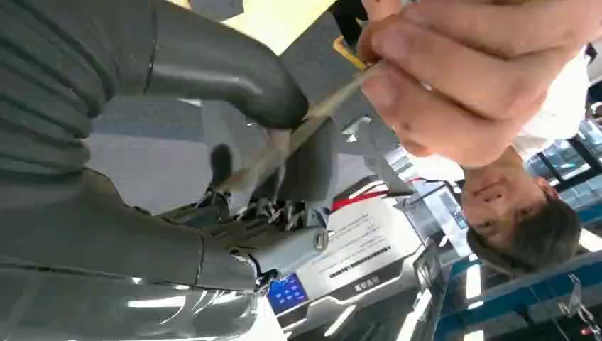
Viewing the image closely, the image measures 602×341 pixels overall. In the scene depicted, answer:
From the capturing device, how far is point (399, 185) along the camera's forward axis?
301.4cm
